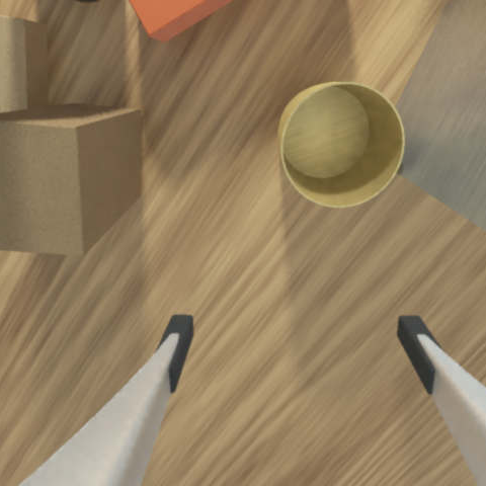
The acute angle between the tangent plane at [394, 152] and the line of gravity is 0°.
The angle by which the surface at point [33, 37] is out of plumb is 0°.
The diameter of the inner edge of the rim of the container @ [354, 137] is 2.9 inches.
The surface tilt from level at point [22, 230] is 0°.
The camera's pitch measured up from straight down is 20°.
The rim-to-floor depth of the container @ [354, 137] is 3.0 inches.
